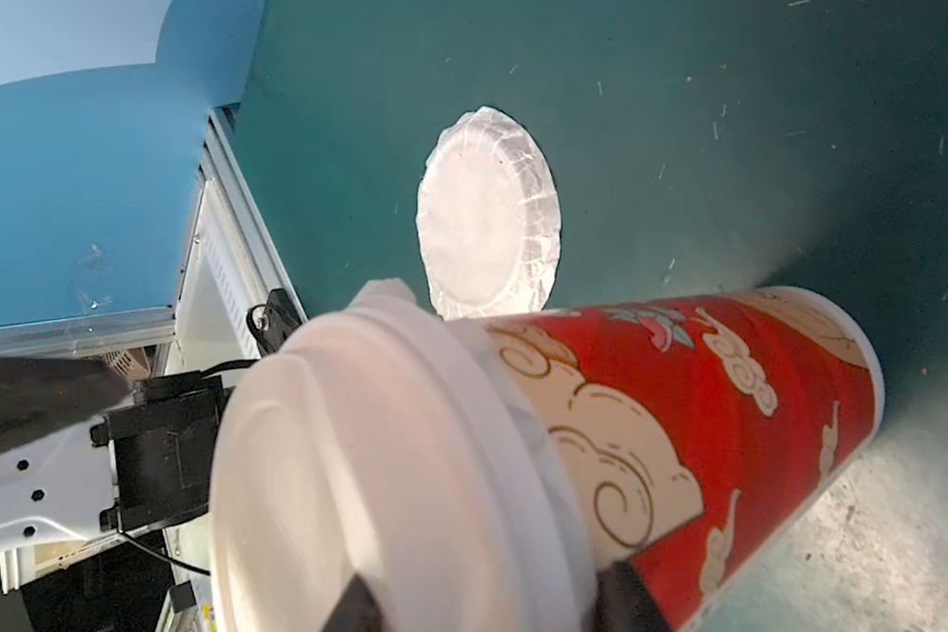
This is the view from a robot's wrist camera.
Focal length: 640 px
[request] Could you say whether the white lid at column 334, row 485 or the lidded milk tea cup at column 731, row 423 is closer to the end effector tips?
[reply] white lid
